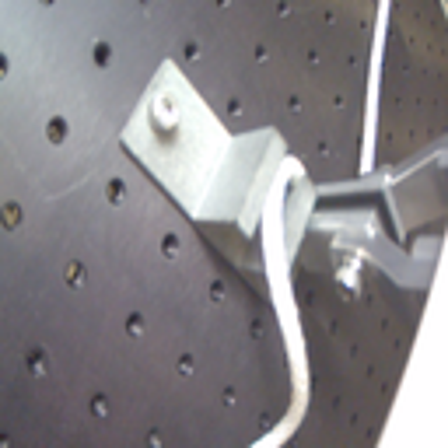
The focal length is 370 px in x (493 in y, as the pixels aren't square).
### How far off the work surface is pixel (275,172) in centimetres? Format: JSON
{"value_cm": 2.8}

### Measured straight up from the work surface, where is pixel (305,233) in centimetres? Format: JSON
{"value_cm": 2.7}

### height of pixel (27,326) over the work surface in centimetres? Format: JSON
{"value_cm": 0.0}

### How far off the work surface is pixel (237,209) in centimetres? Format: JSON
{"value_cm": 2.6}

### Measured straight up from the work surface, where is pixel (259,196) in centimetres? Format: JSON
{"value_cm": 2.8}

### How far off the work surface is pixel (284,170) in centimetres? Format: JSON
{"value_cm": 2.8}

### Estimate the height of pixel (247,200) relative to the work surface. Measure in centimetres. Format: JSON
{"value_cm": 2.8}

